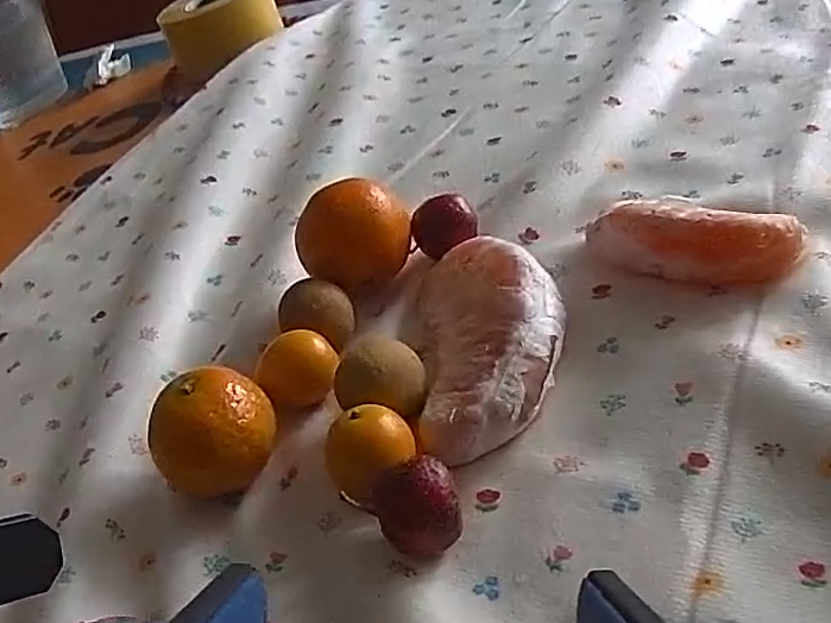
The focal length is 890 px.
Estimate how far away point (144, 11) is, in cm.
113.9
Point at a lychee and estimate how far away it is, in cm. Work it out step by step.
Pixel: (419, 504)
Edges: (395, 467), (445, 552)
Apparent span = √((445 − 395)² + (552 − 467)²) = 99 px
Physical span ≈ 2.5 cm
Depth = focal length × physical span ÷ apparent span = 890 × 2.5 ÷ 99 = 22.5 cm
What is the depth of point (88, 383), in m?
0.333
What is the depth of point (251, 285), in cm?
34.8
